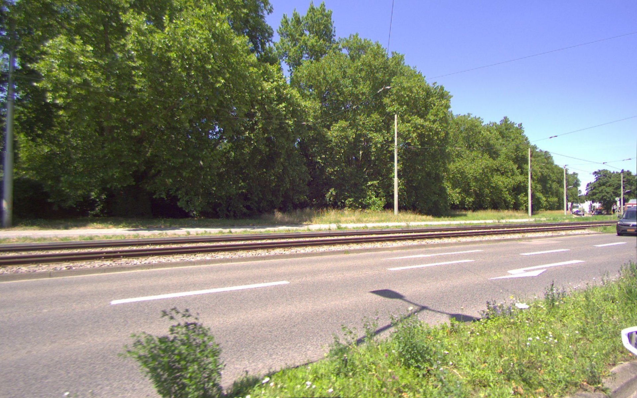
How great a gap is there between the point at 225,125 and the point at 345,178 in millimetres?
19457

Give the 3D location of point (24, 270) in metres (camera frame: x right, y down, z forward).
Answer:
(-6.66, 1.48, 7.34)

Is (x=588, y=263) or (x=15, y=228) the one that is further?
(x=15, y=228)

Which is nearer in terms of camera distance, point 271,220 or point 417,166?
point 271,220

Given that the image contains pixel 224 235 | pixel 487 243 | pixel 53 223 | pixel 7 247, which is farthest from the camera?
pixel 53 223

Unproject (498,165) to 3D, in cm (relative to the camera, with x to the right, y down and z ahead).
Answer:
(3706, -732, 6812)

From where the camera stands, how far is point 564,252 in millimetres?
11267

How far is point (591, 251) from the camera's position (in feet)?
37.7

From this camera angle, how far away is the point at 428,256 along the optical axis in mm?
10398

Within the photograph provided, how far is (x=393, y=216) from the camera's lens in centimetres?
2986

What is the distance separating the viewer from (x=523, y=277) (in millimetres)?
7036

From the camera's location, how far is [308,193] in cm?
4152

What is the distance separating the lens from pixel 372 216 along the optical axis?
2860 cm

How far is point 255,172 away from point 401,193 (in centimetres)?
1849

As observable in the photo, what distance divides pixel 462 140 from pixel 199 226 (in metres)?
64.5

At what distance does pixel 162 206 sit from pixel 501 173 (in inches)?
2407

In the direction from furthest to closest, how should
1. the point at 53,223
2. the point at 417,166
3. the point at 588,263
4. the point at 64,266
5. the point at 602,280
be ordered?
the point at 417,166
the point at 53,223
the point at 588,263
the point at 64,266
the point at 602,280

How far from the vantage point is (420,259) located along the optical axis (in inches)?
380

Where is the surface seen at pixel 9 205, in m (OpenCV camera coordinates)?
(-15.96, 0.19, 16.74)

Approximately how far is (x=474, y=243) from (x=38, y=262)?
14972 mm

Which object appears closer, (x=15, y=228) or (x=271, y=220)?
(x=15, y=228)

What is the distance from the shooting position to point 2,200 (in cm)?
1665

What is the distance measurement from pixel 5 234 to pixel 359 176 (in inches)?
1213
